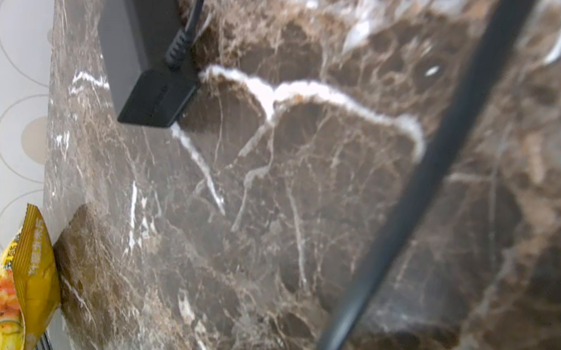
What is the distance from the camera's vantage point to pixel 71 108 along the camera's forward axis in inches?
11.96

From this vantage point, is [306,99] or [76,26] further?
[76,26]

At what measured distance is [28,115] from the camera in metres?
0.412

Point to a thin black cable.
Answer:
[386, 244]

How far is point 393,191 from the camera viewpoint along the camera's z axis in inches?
3.53

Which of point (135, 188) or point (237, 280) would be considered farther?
point (135, 188)

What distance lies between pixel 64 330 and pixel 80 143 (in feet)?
0.581

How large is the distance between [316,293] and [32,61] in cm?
42.8

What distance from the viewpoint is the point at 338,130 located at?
103mm

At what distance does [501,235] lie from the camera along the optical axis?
0.072 m

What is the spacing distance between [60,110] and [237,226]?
27.2cm

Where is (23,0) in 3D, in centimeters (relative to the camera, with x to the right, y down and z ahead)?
(-25.7, -16.2, 37.7)

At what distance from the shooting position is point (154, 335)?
0.191 m

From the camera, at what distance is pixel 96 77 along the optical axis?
256mm

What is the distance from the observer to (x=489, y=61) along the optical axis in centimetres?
7.5

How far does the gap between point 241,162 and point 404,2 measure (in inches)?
2.90

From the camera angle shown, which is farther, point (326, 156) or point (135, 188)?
point (135, 188)

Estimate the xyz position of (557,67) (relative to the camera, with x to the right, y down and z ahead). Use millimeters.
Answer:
(52, -19, 66)
